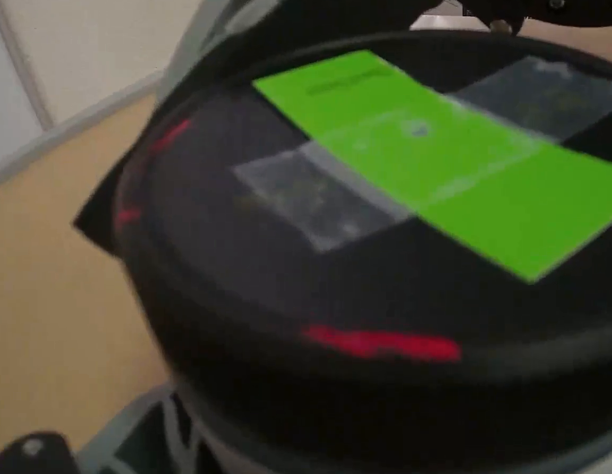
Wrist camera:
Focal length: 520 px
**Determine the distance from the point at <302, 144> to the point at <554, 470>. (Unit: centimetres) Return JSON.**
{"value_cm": 4.9}

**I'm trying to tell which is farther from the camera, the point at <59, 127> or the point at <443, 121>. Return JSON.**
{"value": "point at <59, 127>"}

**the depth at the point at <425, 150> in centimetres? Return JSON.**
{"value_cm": 6.3}

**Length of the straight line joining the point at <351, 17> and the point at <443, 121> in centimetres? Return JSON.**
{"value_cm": 3.6}

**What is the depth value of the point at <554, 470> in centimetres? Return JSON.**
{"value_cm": 5.2}

